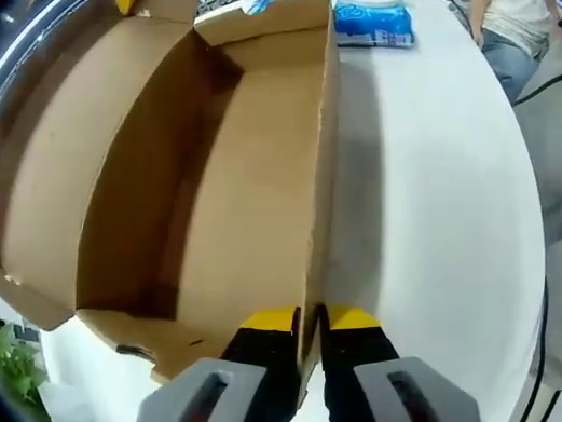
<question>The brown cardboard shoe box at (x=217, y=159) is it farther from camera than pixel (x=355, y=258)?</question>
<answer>Yes.</answer>
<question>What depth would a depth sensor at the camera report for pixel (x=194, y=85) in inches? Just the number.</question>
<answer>8.2</answer>
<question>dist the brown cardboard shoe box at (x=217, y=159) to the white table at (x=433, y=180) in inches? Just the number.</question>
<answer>7.4</answer>
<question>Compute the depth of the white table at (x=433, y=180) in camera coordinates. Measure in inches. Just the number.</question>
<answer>5.5</answer>
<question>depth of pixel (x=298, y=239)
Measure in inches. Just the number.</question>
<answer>6.2</answer>
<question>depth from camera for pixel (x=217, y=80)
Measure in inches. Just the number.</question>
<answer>9.6</answer>
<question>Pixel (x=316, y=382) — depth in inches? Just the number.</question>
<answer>4.9</answer>
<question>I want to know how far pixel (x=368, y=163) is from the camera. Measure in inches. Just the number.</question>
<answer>6.4</answer>
